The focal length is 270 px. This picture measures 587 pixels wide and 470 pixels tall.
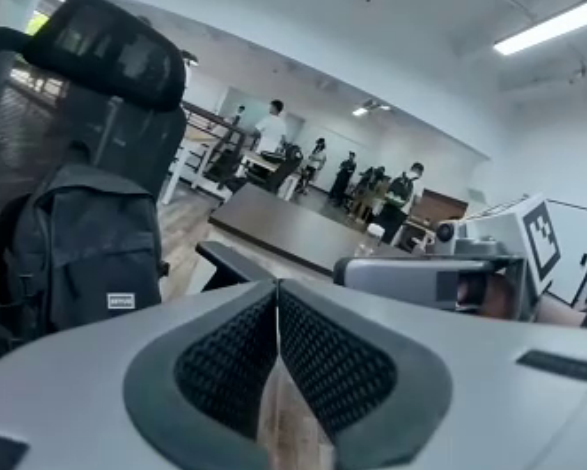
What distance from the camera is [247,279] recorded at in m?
0.607

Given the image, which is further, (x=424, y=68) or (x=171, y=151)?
(x=424, y=68)

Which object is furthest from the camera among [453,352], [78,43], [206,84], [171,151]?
[206,84]

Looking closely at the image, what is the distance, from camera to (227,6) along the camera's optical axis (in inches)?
103.67

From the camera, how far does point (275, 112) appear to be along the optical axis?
406.6cm

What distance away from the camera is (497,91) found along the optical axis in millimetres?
3046

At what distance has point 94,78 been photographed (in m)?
0.393

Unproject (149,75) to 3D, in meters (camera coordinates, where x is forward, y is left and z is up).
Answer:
(0.473, 0.326, 0.340)

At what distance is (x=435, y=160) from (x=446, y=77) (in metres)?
1.542

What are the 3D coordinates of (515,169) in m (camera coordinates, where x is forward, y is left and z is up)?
(3.013, -2.992, 0.669)

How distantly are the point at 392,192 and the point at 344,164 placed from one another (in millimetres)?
1083

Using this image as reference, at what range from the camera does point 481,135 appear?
3315 millimetres

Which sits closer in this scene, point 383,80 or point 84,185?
point 84,185

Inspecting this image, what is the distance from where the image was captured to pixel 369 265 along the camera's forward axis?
179mm

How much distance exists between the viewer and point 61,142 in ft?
1.318

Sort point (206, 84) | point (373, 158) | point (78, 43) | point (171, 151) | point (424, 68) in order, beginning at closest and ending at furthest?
1. point (78, 43)
2. point (171, 151)
3. point (424, 68)
4. point (206, 84)
5. point (373, 158)

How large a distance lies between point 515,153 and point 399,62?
6.752 ft

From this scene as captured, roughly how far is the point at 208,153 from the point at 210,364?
3.584 metres

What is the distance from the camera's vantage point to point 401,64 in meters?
2.986

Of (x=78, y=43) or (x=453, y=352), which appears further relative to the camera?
(x=78, y=43)

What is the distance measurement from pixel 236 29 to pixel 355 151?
306.7 cm

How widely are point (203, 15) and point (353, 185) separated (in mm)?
3995

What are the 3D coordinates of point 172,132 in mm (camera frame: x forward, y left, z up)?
(623, 320, 257)
